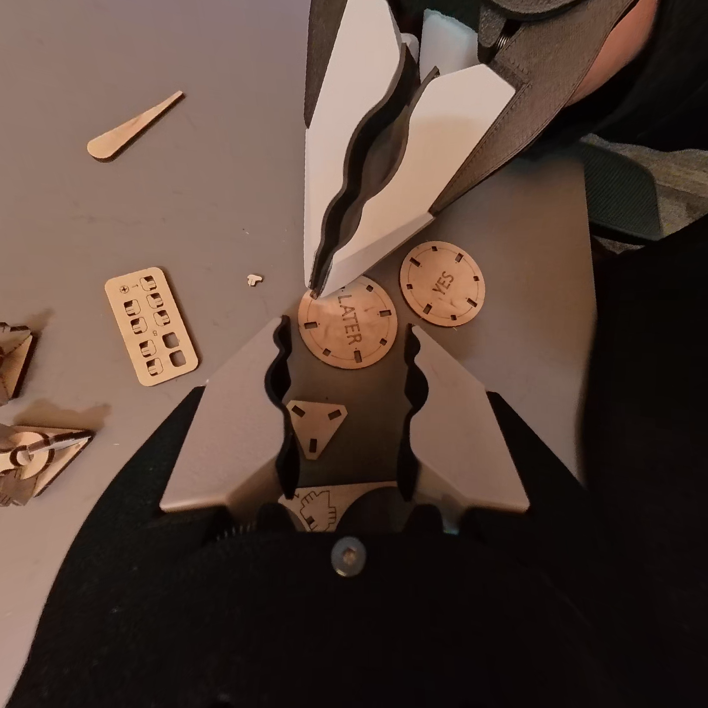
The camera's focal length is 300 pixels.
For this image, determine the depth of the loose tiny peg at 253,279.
149mm

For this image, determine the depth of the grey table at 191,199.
155mm

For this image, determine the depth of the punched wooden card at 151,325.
136mm

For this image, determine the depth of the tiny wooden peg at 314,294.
154mm

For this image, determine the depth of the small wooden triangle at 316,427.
141mm

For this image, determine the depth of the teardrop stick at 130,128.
153mm

